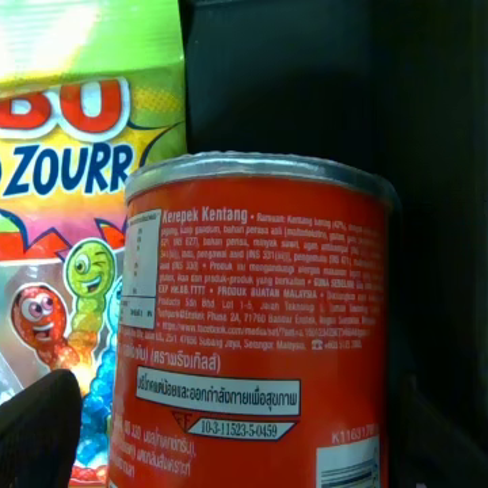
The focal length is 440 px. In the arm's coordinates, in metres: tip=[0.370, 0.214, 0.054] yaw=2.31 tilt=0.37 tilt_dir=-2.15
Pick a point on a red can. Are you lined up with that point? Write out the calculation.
Red can: pixel (251, 381)
Spot straight below the gripper: (226, 403)
Gap right in the image ≈ 0.007 m
Gap up in the image ≈ 0.012 m
Image right, in the arm's axes = (cos(yaw), sin(yaw)) = (cos(2.31), sin(2.31)) = (-0.674, 0.739)
Image up, in the arm's axes = (-sin(yaw), cos(yaw)) = (-0.739, -0.674)
Move = gap right × image right + gap up × image up = 0.007 × (-0.674, 0.739) + 0.012 × (-0.739, -0.674) = (-0.014, -0.003) m
New position = tip + move = (0.370, 0.214) + (-0.014, -0.003) = (0.356, 0.211) m
Length of the move = √((-0.014)² + (-0.003)²) = 0.014 m
Lined up (within 0.02 m)? 0.014 < 0.02, so yes
